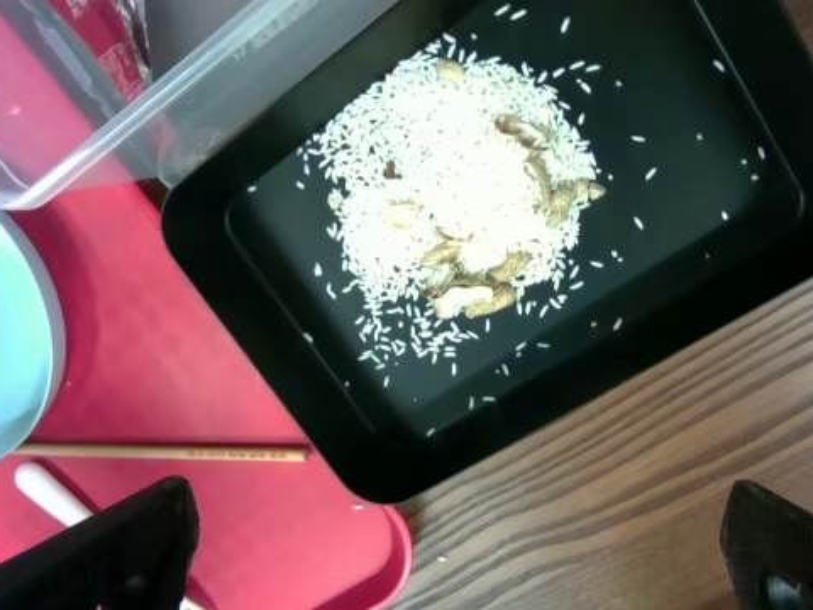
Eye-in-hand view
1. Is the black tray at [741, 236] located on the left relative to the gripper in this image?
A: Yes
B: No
B
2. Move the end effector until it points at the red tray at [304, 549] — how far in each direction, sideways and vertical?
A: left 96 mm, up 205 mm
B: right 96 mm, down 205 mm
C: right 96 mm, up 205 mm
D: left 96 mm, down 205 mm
D
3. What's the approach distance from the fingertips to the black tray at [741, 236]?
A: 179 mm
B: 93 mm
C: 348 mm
A
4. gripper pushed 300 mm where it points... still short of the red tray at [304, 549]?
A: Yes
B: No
B
